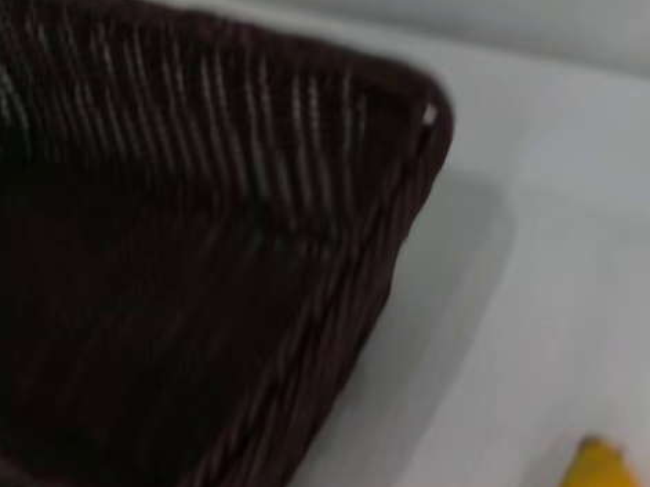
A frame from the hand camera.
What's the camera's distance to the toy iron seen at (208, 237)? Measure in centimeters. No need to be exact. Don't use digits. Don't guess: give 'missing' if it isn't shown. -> missing
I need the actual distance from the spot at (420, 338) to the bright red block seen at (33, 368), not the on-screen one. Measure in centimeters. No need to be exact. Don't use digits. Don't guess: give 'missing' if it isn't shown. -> missing
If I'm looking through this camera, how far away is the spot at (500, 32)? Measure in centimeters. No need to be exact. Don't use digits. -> fifty-four centimetres
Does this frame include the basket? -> yep
